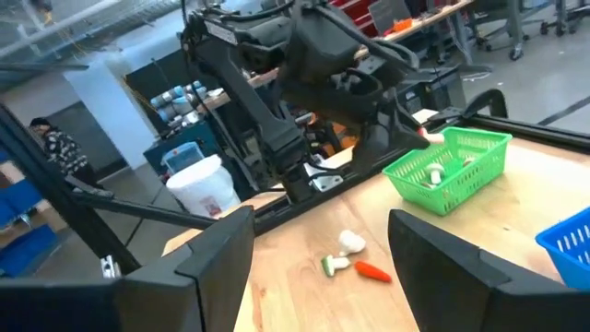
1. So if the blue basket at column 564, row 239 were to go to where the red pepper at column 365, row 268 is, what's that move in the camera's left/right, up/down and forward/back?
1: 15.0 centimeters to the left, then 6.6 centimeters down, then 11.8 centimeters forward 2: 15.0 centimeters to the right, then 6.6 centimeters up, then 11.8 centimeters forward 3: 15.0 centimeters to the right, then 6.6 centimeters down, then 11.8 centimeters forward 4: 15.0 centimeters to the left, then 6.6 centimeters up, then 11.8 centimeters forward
1
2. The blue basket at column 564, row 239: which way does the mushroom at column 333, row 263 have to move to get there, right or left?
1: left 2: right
2
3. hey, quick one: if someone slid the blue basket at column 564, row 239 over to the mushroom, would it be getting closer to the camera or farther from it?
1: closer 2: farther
2
